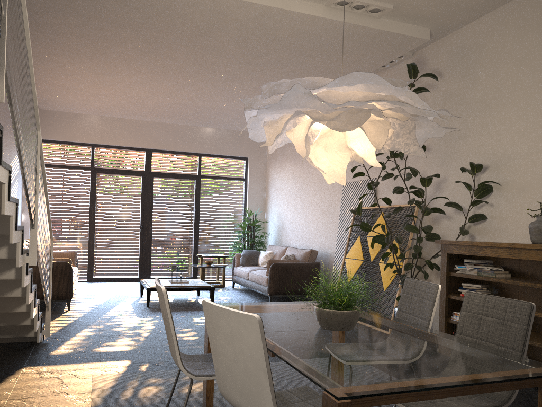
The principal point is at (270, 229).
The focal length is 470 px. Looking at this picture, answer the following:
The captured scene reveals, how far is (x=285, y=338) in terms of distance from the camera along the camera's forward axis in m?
2.16

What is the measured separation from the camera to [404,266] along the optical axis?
16.8 feet

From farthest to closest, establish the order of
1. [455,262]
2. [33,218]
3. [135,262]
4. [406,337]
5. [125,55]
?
[135,262], [125,55], [455,262], [33,218], [406,337]

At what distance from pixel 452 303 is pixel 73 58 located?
5623mm

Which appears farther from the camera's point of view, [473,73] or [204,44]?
[204,44]

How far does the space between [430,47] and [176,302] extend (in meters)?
5.21

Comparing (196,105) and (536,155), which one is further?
(196,105)

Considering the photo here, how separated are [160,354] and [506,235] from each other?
3.55 meters

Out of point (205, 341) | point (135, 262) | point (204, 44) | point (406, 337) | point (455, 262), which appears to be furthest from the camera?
point (135, 262)

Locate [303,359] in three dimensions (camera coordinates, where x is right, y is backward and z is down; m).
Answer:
(0.13, -1.82, 0.51)

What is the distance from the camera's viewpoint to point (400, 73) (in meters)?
6.29

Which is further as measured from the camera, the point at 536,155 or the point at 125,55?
the point at 125,55

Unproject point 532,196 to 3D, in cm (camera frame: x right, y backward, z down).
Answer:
(242, -433, -30)

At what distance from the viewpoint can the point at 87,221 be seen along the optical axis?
9.90 meters

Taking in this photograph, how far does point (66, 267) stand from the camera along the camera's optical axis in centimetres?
652

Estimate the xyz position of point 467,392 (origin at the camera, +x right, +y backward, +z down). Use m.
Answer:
(0.69, -1.65, 0.58)

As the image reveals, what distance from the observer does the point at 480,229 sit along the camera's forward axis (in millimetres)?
4904

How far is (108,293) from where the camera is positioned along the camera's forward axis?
829 centimetres

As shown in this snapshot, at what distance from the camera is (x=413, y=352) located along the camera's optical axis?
199 centimetres

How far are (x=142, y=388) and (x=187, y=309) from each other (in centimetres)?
352

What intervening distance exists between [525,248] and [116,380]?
348 centimetres

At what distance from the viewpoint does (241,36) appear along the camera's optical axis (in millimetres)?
5366

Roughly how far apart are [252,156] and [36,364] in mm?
7709
